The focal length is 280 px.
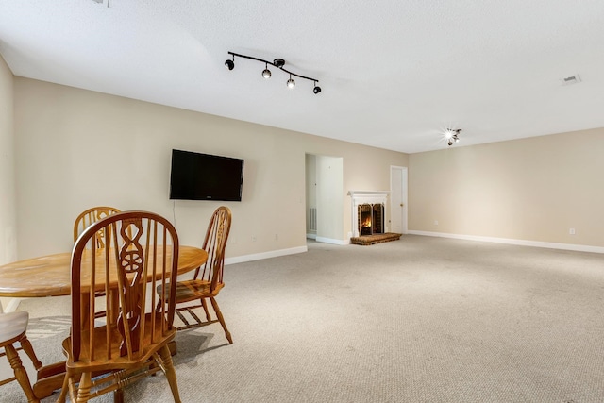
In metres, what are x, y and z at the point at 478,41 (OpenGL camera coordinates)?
(1.45, 1.32, -2.31)

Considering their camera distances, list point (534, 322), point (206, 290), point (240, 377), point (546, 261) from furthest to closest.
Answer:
point (546, 261)
point (534, 322)
point (206, 290)
point (240, 377)

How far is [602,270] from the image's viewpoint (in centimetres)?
400

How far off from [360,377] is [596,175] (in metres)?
6.55

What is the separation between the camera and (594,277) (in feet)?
12.1

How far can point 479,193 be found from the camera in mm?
6836

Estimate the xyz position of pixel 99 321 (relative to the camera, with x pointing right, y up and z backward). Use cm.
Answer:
(-182, -108, -253)

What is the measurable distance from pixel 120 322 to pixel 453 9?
106 inches

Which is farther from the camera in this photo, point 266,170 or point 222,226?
point 266,170

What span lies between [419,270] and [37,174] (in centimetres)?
490

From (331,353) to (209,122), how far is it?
370 cm

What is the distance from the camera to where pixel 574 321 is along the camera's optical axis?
2391mm

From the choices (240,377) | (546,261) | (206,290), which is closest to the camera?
(240,377)

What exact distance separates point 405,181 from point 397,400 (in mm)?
7406

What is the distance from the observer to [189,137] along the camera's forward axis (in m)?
4.15

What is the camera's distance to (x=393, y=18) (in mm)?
2021

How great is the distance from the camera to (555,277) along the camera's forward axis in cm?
365

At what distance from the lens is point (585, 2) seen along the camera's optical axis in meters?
1.87

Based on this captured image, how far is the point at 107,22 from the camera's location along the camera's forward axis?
208 cm

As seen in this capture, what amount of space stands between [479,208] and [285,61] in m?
6.29

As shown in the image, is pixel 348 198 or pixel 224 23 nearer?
pixel 224 23

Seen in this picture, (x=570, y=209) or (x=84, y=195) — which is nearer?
(x=84, y=195)

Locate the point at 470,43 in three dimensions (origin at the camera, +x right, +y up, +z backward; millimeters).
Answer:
(1411, 1321, -2359)
